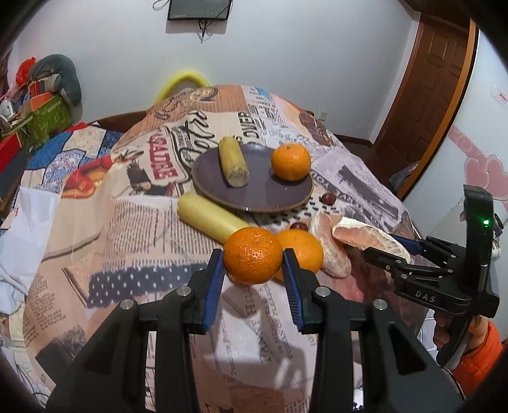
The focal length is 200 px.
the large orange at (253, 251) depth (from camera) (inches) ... 4.3
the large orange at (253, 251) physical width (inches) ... 1.4
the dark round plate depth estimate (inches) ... 11.7
